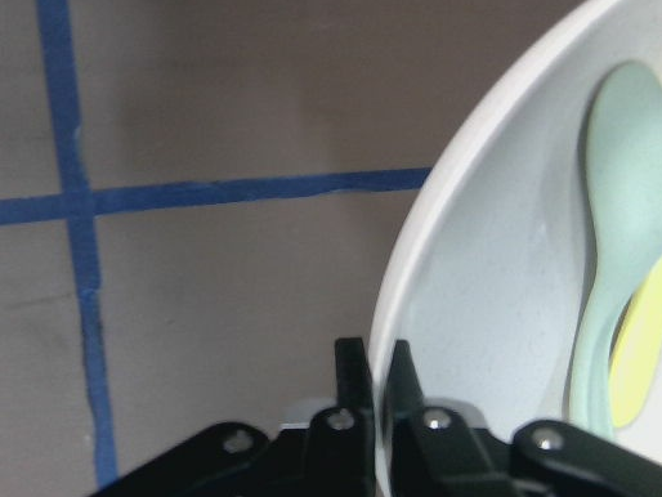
What's the 3D distance point x=550, y=305 to point x=555, y=245 in m?
=> Somewhere around 0.022 metres.
For this photo, is point x=555, y=245 or point x=237, y=361 closer to the camera?
=> Point x=555, y=245, I think.
Along the viewing direction, how far away is point x=99, y=157 in m?
=> Roughly 0.224 metres from the viewpoint.
Checking: how far is point x=478, y=88 from point x=237, y=361 in m?
=> ~0.165 metres
Of point x=224, y=260 and point x=578, y=276, which one is farther from the camera?
=> Farther: point x=224, y=260
How much distance separates the camera from point x=478, y=88 in m?
=> Around 0.261 metres.
From where this photo was taken, how far away is point x=550, y=305 in m?
=> That's 0.185 metres.
how far away is point x=99, y=157 from point x=224, y=260
(Unit: m)
=> About 0.066 metres.
